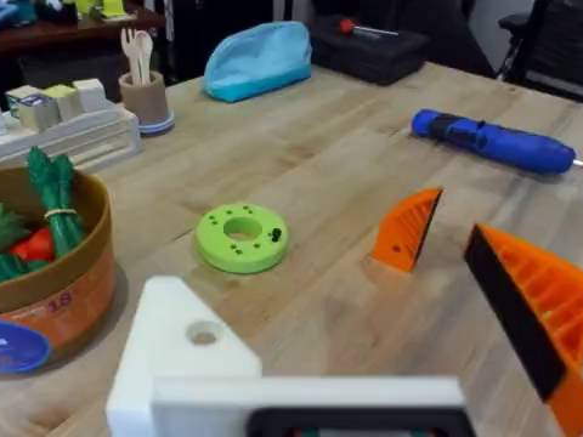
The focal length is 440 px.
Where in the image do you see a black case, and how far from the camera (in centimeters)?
(372, 49), 79.6 centimeters

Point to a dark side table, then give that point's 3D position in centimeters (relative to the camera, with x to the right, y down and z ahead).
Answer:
[32, 29], at (-77.6, -56.6, 127.6)

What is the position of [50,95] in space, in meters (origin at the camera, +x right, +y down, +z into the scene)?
(-0.275, -0.141, 0.487)

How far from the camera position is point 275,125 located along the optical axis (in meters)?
0.65

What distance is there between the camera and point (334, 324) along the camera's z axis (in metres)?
0.37

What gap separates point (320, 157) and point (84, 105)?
30.1 cm

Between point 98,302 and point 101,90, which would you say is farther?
point 101,90

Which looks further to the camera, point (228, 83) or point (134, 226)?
point (228, 83)

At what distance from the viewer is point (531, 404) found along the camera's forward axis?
1.076ft

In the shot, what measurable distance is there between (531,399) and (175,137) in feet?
1.61

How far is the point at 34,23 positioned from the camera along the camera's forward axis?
1.32m

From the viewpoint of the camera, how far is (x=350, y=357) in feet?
1.12

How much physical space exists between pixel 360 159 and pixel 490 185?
0.16 metres

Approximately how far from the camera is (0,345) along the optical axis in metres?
0.27

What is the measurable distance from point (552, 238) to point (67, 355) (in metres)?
0.48

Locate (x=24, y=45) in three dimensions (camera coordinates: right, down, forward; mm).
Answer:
(-763, -496, 1218)

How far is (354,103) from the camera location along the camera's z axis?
0.74 m

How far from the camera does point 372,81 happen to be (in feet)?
2.70
